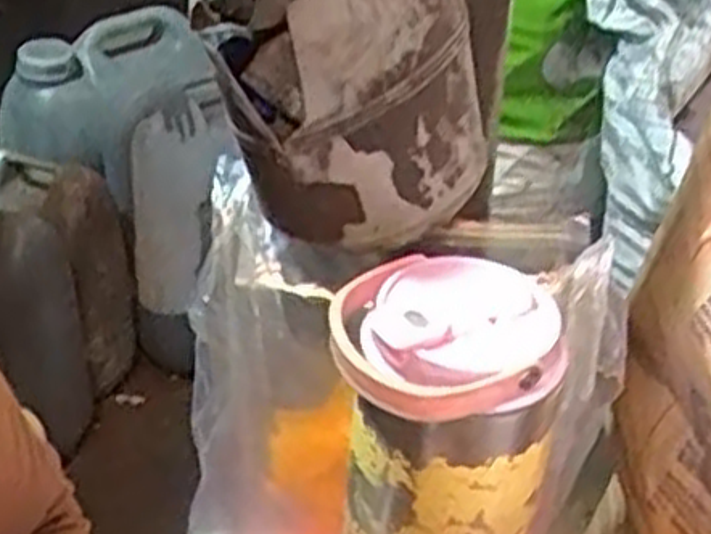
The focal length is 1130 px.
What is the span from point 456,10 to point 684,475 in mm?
379

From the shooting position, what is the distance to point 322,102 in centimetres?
45.3

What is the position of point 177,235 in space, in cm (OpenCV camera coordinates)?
(-15.9, -2.8, 100.2)

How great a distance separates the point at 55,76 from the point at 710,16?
0.604 meters

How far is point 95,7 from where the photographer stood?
44.08 inches

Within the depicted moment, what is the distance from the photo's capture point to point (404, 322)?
1.449 ft

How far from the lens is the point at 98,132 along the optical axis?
3.419 feet

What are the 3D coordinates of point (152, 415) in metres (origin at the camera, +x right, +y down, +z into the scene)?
(-0.204, 0.149, 1.130)

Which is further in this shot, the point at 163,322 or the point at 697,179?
the point at 163,322

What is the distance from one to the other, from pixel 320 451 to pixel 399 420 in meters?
0.152

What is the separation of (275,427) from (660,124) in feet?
1.424

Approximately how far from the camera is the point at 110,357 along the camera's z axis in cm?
108.3

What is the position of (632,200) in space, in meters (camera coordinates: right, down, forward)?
(0.236, -0.057, 0.980)

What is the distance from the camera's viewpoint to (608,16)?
3.099 ft

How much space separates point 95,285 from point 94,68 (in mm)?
211

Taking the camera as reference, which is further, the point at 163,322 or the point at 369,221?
the point at 163,322

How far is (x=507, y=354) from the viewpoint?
44.7cm

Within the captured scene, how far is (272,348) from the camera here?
56.0 cm

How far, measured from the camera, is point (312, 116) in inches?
17.88

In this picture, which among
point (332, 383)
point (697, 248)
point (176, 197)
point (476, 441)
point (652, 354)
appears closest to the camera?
point (476, 441)

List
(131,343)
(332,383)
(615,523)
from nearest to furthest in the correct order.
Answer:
(332,383), (615,523), (131,343)

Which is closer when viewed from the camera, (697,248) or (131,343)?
(697,248)

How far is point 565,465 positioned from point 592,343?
3.08 inches
